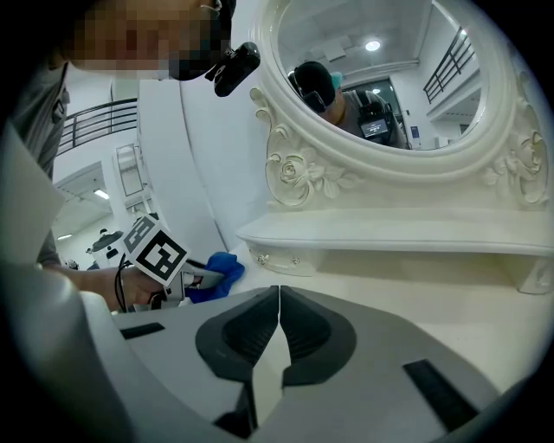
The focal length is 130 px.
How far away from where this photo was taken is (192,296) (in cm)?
20.6

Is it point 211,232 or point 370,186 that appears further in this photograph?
point 211,232

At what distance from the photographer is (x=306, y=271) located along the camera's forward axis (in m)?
0.23

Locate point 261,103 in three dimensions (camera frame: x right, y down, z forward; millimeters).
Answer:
(-42, -280, 242)

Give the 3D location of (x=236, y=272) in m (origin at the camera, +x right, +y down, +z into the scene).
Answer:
(-0.100, 0.115, 0.286)

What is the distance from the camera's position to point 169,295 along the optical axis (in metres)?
0.14

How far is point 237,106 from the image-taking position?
0.33 metres

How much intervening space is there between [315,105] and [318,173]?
0.455ft

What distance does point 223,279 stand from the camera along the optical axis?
265 millimetres

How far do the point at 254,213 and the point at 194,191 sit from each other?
1.383 feet

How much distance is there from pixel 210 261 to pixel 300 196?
25.3 cm

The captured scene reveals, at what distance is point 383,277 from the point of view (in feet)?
0.58

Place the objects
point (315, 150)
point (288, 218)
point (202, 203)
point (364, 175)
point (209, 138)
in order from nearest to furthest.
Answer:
point (364, 175) → point (315, 150) → point (288, 218) → point (209, 138) → point (202, 203)

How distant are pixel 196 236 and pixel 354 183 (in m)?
0.75

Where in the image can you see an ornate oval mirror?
[381,77]

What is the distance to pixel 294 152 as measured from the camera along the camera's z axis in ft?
0.85

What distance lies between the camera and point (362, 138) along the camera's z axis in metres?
0.17

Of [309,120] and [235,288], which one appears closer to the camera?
[309,120]
